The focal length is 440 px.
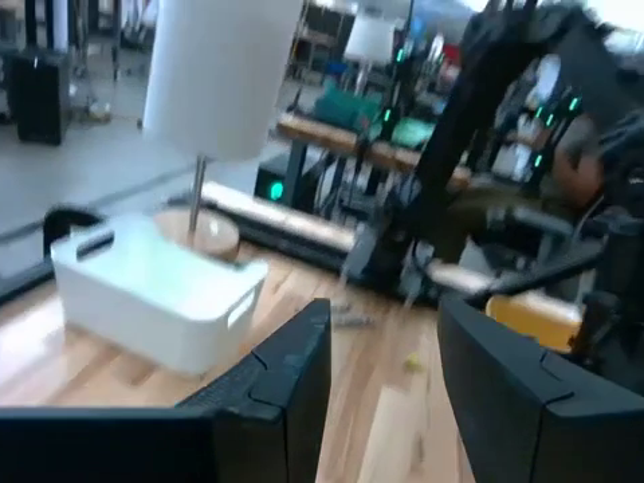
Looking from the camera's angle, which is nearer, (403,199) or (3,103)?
(403,199)

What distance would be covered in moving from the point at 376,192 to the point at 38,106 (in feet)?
8.045

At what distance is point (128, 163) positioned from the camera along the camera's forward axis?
3.310m

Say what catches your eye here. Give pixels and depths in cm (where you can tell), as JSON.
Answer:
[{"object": "white bin", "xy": [158, 290]}, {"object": "shaded lamp", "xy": [218, 67], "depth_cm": 50.2}]

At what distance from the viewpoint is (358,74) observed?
94.54 inches

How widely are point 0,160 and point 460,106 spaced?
323.1 centimetres

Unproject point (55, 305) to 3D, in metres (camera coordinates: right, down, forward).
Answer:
(-0.298, 0.072, 0.503)

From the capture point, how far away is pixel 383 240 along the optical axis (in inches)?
26.23

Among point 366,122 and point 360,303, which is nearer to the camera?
point 360,303

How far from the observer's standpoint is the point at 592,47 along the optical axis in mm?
381

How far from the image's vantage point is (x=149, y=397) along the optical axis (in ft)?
1.369

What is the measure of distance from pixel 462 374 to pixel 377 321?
536 millimetres

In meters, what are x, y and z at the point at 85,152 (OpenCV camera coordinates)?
(-1.741, -0.657, 3.305)

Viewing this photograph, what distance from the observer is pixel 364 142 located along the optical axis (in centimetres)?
168.4

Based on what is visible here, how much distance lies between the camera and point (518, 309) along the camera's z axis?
1.879 feet

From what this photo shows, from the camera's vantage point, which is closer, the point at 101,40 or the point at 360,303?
the point at 360,303

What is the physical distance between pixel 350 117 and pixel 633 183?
1623 millimetres

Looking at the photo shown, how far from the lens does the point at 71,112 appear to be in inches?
152.14
